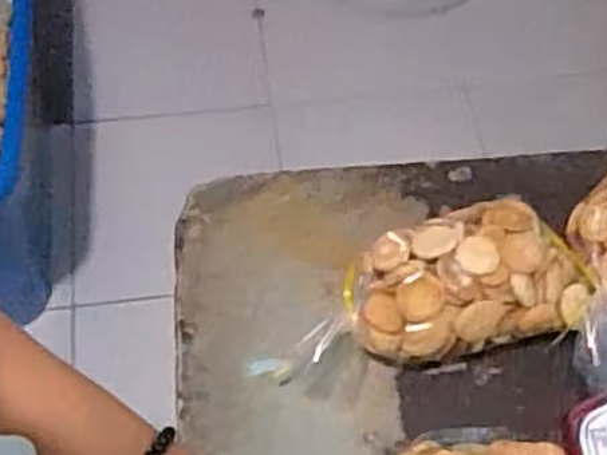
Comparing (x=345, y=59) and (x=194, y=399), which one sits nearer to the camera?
(x=194, y=399)

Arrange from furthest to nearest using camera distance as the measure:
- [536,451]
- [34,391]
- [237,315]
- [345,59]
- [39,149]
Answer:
[345,59] → [39,149] → [237,315] → [536,451] → [34,391]

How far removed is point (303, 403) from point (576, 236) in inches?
9.39

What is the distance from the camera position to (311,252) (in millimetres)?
678

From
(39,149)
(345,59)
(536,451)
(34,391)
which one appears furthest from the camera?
(345,59)

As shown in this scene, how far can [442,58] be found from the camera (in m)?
1.874

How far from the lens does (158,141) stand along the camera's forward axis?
1.702m

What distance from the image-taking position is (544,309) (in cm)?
60.4

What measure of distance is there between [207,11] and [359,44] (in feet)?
1.159

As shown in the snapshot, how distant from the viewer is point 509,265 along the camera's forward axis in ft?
1.953

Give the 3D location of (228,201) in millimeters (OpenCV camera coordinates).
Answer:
(-63, -22, 697)

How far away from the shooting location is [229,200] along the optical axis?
0.697 m

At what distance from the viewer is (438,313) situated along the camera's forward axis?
579mm

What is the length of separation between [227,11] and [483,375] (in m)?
1.418

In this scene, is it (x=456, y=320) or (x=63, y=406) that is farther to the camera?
(x=456, y=320)

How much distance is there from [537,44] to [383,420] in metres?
1.423

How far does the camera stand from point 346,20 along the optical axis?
1.881 meters

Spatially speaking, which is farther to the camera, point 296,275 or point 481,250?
point 296,275

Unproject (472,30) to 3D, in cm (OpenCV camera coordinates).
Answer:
(37.8, -44.3, 188.2)

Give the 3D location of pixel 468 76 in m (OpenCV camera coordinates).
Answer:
(0.365, -0.334, 1.857)

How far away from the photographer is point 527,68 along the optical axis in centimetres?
183.8

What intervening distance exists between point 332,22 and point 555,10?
1.621ft

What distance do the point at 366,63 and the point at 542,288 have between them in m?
1.314
